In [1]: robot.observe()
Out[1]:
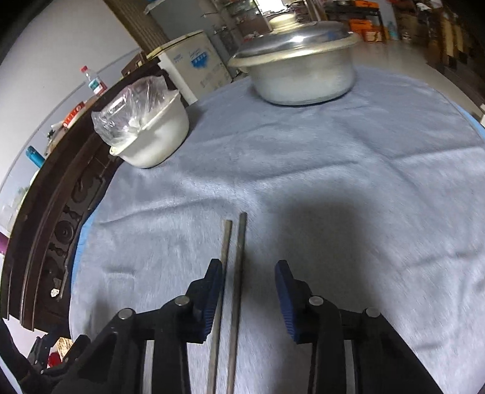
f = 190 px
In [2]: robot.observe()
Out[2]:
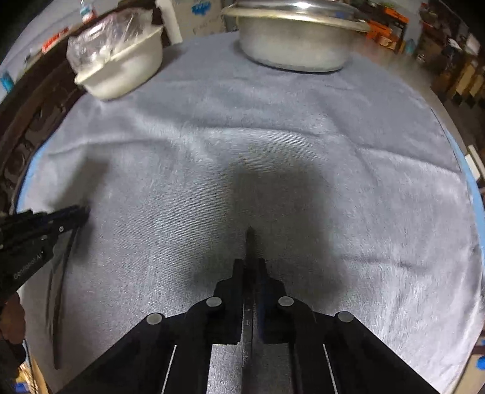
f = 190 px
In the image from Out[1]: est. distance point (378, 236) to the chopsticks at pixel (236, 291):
12.6 cm
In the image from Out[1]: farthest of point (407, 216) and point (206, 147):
point (206, 147)
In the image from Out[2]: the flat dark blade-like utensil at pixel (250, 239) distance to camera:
13.0 cm
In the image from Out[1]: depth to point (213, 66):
177.7 cm
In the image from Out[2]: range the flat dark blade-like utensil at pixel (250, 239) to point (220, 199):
3.8 cm
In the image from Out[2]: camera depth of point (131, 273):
12.7 cm
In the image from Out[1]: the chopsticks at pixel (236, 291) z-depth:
14.7 cm
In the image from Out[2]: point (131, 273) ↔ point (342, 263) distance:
16.0 cm
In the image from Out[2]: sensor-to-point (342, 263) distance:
11.6 cm
